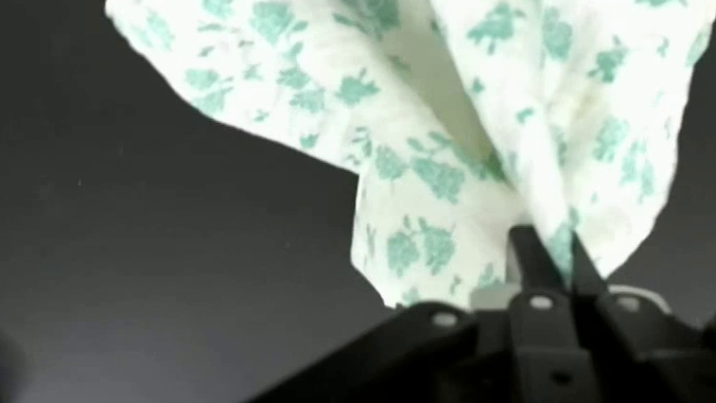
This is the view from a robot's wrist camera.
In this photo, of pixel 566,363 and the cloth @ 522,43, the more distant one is the cloth @ 522,43.
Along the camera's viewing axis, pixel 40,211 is 0.33 m out.
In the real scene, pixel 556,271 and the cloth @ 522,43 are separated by 0.05 m, point to point.
